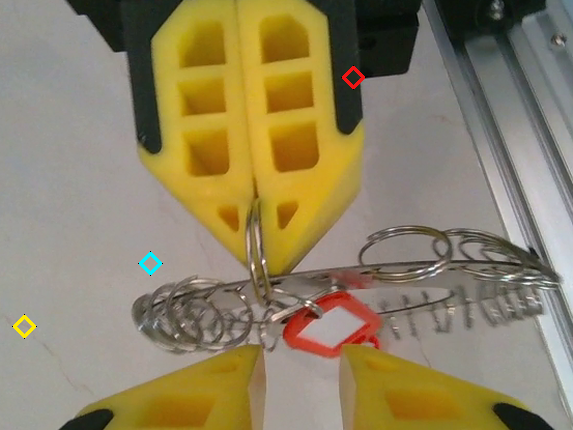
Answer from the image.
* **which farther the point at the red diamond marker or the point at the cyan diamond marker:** point at the cyan diamond marker
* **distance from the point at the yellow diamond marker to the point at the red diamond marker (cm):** 42.2
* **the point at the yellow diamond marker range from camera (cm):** 38.8
